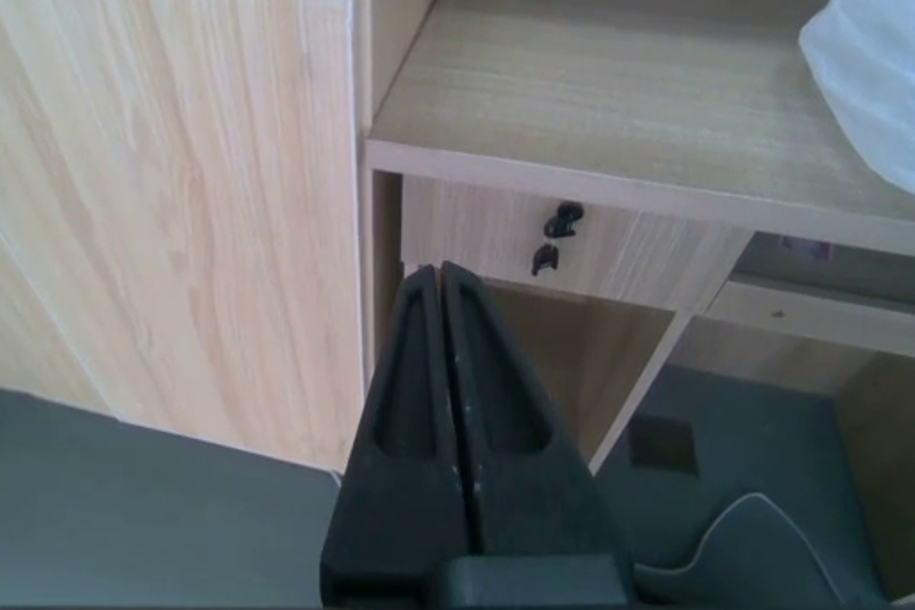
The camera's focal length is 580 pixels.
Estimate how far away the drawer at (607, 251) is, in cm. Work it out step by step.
Real span ≈ 29.8 cm
Edges: (404, 217), (728, 272)
Apparent span = √((728 − 404)² + (272 − 217)²) = 329 px
Depth = focal length × real span ÷ apparent span = 580 × 29.8 ÷ 329 = 52.5 cm
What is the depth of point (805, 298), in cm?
52.7
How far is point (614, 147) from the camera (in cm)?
48.8
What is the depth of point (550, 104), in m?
0.528
